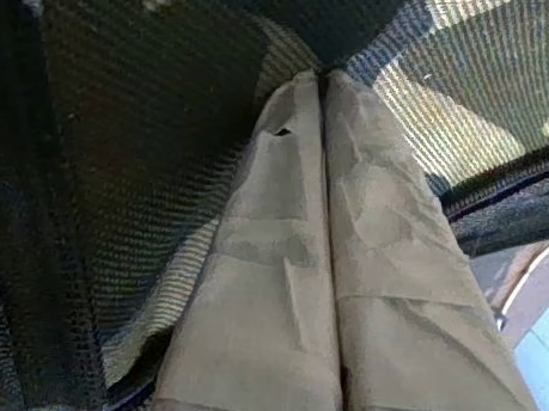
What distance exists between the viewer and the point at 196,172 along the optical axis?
0.453ft

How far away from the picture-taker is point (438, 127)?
0.19 m

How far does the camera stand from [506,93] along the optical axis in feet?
0.64

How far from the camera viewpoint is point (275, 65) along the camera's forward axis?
0.444 feet

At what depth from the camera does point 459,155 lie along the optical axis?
0.21 metres

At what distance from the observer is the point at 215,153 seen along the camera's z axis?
0.458 feet

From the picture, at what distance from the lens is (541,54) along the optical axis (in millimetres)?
189

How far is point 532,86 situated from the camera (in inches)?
7.87
